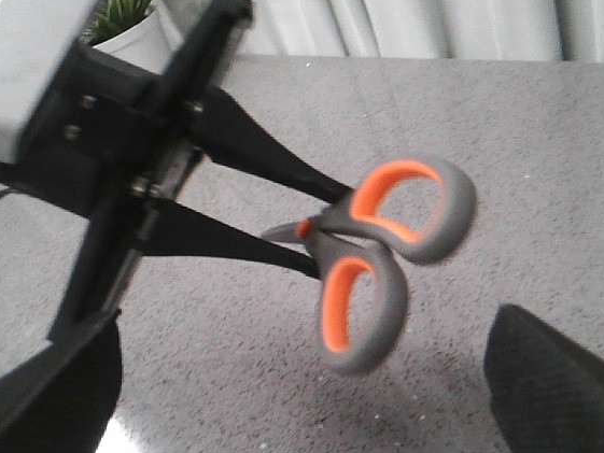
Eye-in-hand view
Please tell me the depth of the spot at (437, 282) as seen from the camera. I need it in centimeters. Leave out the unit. 43.0
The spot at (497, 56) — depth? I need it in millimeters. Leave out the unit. 660
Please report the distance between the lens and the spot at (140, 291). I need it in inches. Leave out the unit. 22.8
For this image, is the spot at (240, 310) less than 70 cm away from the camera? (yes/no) Yes
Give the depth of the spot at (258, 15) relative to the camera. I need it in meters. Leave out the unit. 0.947
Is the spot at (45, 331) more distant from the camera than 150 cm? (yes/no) No
